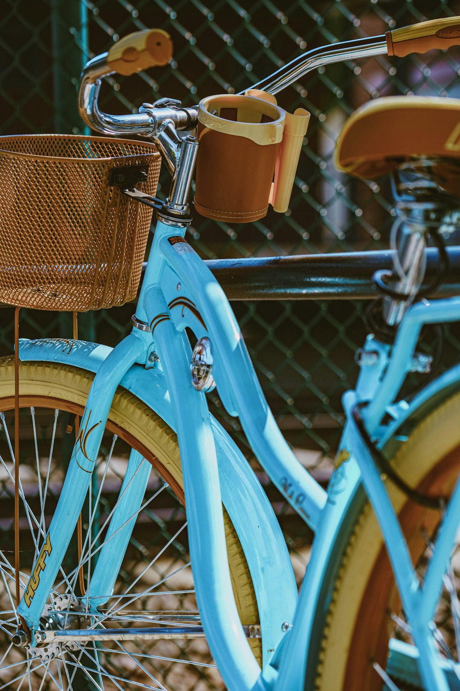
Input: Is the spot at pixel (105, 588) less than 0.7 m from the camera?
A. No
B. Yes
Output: A
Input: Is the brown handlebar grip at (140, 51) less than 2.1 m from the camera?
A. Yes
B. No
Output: A
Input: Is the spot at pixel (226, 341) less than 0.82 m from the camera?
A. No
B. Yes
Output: A
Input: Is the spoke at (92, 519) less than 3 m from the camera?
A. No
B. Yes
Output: B
